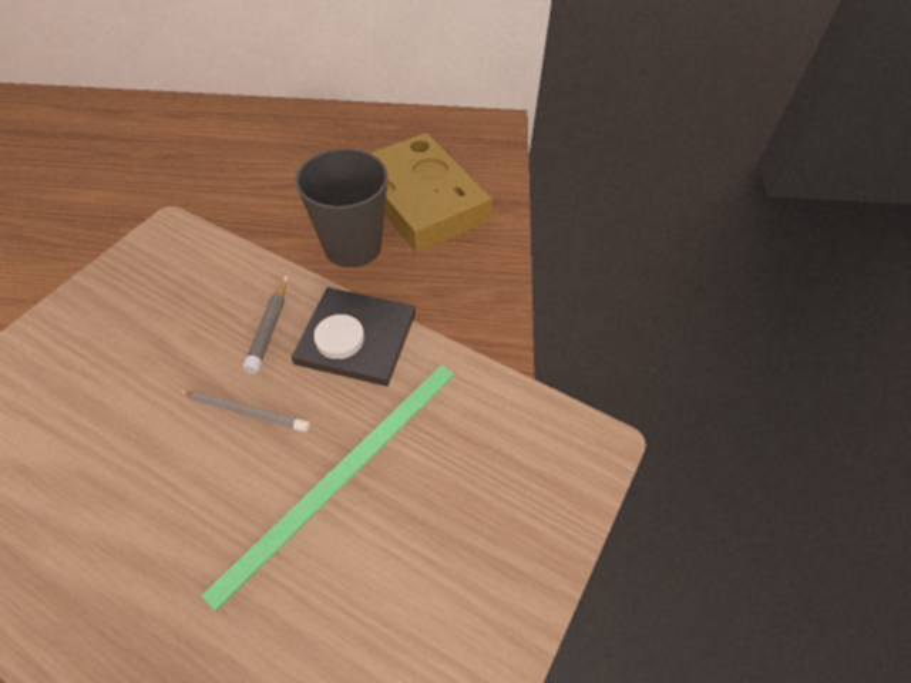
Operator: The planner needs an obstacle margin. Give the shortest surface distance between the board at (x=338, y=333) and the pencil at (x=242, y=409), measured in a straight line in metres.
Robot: 0.053 meters
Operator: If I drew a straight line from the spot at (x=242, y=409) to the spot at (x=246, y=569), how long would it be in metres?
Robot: 0.137 meters
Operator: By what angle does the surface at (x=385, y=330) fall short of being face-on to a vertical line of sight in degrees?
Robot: 0°
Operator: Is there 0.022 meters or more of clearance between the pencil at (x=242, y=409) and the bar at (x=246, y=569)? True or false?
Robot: true
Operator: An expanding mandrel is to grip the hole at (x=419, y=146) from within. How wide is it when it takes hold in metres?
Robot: 0.023 meters
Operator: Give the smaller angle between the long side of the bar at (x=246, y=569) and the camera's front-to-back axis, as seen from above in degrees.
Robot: 38°
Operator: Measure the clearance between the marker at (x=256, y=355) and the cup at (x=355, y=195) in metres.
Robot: 0.047 meters
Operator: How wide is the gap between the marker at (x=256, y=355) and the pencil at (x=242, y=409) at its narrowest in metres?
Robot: 0.032 meters
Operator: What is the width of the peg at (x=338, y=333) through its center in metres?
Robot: 0.044 meters
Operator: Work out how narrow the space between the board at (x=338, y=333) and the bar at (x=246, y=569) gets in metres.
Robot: 0.023 meters
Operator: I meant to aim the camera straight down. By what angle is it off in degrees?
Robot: 36°
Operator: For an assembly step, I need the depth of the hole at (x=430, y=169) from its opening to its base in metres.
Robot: 0.005 meters
